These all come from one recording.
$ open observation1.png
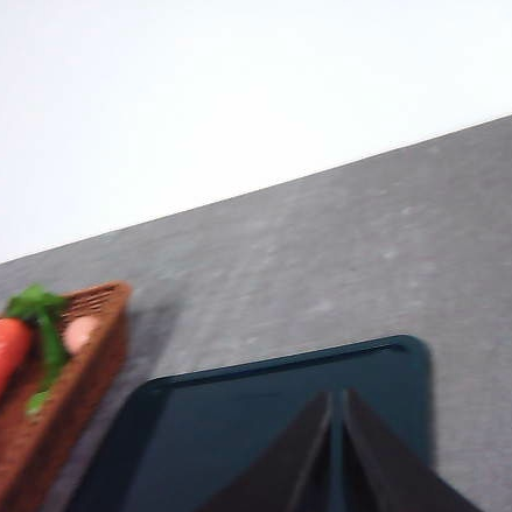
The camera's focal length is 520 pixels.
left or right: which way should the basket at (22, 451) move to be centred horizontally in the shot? right
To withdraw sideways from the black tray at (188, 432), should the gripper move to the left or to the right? right
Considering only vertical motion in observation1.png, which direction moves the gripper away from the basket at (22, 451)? up
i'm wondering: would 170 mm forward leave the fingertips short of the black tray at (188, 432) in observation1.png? yep
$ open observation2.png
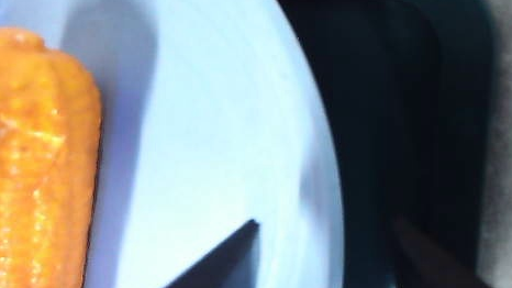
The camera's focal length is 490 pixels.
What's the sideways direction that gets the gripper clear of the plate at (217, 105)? right
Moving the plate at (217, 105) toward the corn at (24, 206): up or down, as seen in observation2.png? down
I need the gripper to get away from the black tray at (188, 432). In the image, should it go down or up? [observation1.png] up
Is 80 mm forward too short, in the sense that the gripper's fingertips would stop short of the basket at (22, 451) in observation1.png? yep
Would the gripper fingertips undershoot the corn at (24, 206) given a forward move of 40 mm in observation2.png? nope
